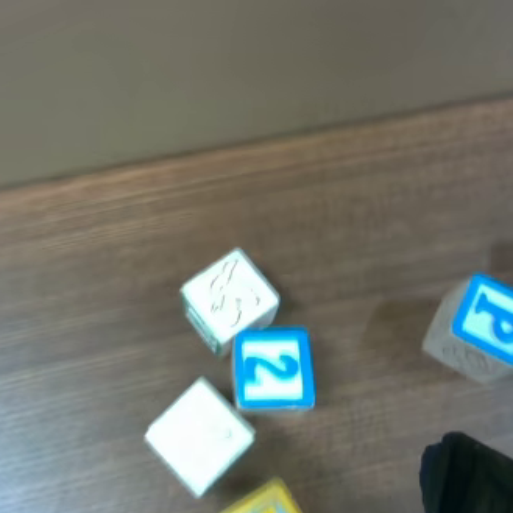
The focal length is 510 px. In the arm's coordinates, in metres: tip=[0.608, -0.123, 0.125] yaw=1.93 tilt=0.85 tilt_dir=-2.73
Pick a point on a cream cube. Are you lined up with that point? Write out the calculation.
Cream cube: at (228, 295)
Where the gripper would land if lowered straight down: (205, 477)
Offset right in the picture: about 0.009 m
Offset up in the picture: about 0.072 m
Picture right, in the arm's axes = (cos(yaw), sin(yaw)) = (cos(1.93), sin(1.93)) = (-0.352, 0.936)
Picture up, in the arm's axes = (-sin(yaw), cos(yaw)) = (-0.936, -0.352)
Move = offset right * picture right + offset up * picture up = 0.009 * (-0.352, 0.936) + 0.072 * (-0.936, -0.352) = (-0.071, -0.017) m
Goal = tip + move = (0.608, -0.123) + (-0.071, -0.017) = (0.537, -0.140) m
Distance to move = sqrt((-0.071)^2 + (-0.017)^2) = 0.073 m
Lined up (within 0.02 m)? 0.073 >= 0.02, so no
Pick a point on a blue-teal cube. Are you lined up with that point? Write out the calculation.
Blue-teal cube: at (273, 364)
Where the gripper would land if lowered straight down: (205, 477)
Offset right in the picture: about 0.027 m
Offset up in the picture: about 0.042 m
Picture right, in the arm's axes = (cos(yaw), sin(yaw)) = (cos(1.93), sin(1.93)) = (-0.352, 0.936)
Picture up, in the arm's axes = (-sin(yaw), cos(yaw)) = (-0.936, -0.352)
Move = offset right * picture right + offset up * picture up = 0.027 * (-0.352, 0.936) + 0.042 * (-0.936, -0.352) = (-0.049, 0.010) m
Goal = tip + move = (0.608, -0.123) + (-0.049, 0.010) = (0.559, -0.113) m
Distance to move = sqrt((-0.049)^2 + 0.010^2) = 0.050 m
Lined up (within 0.02 m)? 0.050 >= 0.02, so no
